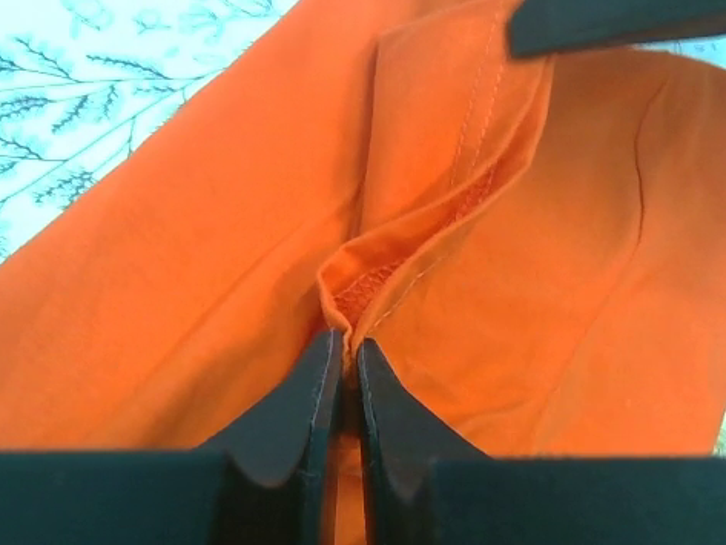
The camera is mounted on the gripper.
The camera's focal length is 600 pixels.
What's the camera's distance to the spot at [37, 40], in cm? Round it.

19

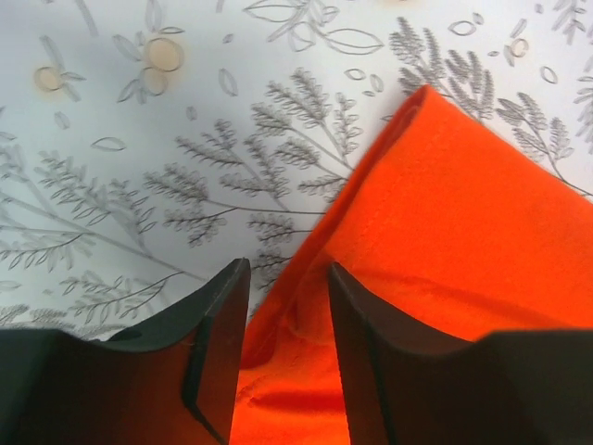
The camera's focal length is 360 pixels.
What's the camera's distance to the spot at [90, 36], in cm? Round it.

13

